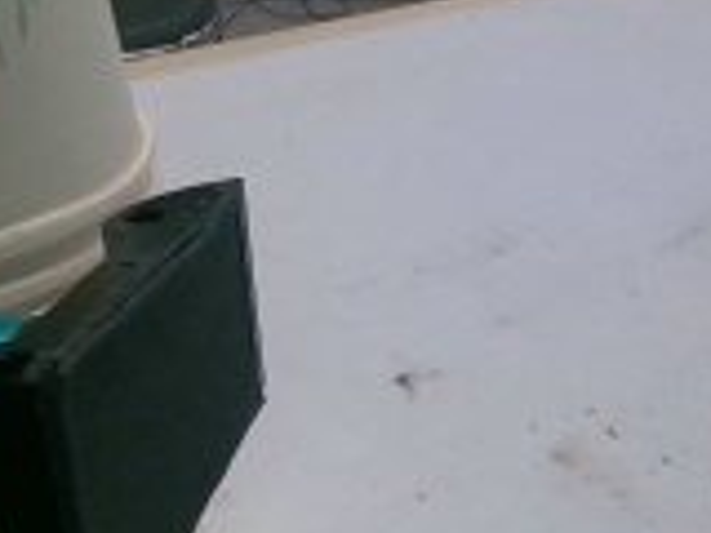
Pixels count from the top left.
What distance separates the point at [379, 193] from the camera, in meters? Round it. Close to 0.36 meters.
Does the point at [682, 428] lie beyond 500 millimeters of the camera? no
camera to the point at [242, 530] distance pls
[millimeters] That's 230 millimeters.
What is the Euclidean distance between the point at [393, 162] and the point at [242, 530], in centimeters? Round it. They're about 19 centimeters apart.
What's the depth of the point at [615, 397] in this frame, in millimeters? The depth is 262 millimeters.
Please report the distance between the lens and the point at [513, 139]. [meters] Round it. Roughly 0.40 meters from the viewpoint.
